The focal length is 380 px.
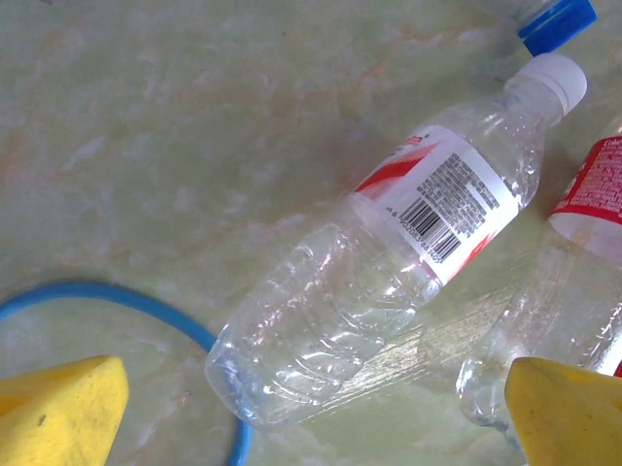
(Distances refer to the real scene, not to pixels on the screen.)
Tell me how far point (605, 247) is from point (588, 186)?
0.062 m

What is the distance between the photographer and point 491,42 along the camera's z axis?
22.3 cm

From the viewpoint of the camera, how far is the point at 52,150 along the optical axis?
0.710 ft

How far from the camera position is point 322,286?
0.542 feet

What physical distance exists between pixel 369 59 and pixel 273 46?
5.6cm

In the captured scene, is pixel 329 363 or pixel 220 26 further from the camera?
pixel 220 26

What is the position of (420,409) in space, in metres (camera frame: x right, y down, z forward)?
(0.066, 0.106, 0.228)

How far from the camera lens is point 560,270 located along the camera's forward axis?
0.751 feet

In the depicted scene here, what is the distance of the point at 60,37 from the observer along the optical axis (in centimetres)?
21.4

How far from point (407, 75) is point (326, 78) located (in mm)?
48

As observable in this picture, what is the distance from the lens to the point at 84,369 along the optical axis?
8.0 centimetres

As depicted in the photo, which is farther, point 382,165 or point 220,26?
point 220,26

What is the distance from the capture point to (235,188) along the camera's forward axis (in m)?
0.221

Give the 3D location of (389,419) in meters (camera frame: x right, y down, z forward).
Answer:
(0.047, 0.113, 0.228)

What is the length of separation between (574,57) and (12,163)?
335mm

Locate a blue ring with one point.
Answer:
(147, 306)

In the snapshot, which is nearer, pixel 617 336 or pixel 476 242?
pixel 476 242

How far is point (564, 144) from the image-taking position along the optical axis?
8.93 inches
